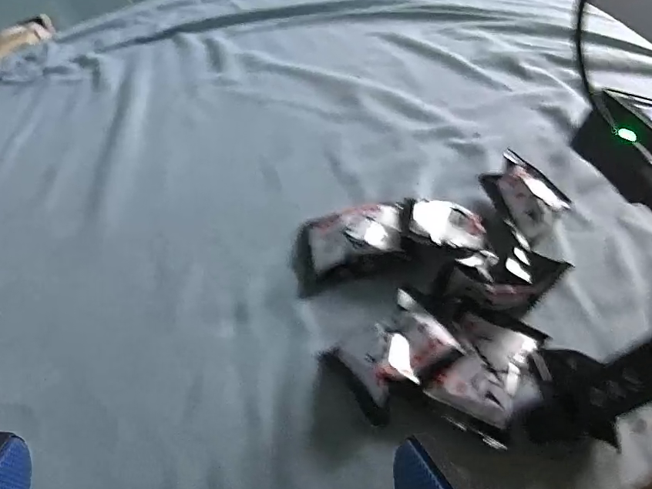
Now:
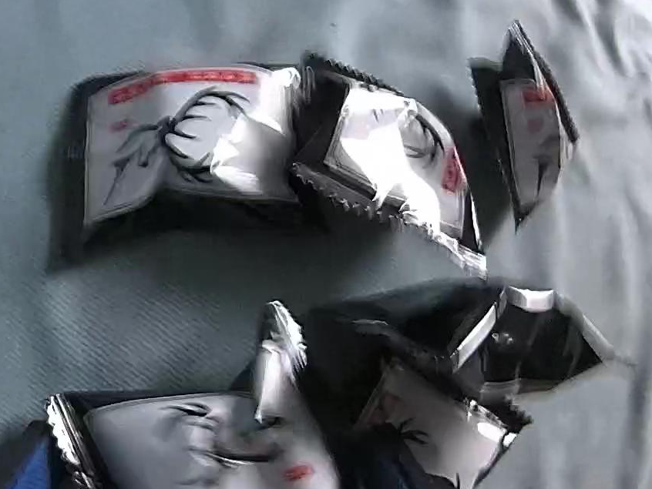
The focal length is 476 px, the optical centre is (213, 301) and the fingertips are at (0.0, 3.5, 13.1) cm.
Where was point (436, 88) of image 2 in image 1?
[474, 198]
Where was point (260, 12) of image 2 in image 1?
[380, 184]
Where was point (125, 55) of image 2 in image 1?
[321, 210]
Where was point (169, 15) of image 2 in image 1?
[338, 191]
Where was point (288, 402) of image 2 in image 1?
[410, 304]
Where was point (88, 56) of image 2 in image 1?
[303, 211]
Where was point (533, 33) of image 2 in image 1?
[537, 151]
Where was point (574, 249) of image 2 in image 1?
[580, 260]
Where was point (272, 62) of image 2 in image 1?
[388, 202]
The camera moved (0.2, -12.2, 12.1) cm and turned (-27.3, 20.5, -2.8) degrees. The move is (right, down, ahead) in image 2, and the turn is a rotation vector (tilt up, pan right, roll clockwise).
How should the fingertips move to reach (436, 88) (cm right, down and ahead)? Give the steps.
Match in image 1: (474, 198)
Lens distortion: too large to triangulate
Depth by eye ~ 15.2 cm
Right of the camera ~ 8.4 cm
Down from the camera ~ -8.0 cm
Offset = (right, down, depth) - fingertips = (8.4, -8.0, 15.2) - (0.0, 3.5, 13.1) = (8.4, -11.5, 2.1) cm
Between the fingers? no
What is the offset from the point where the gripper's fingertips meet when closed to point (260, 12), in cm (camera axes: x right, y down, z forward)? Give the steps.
Match in image 1: (380, 184)
Lens distortion: too large to triangulate
Depth by eye ~ 14.8 cm
Right of the camera ~ 1.7 cm
Down from the camera ~ -10.4 cm
Offset = (right, down, depth) - fingertips = (1.7, -10.4, 14.8) - (0.0, 3.5, 13.1) = (1.7, -13.9, 1.7) cm
Between the fingers? no
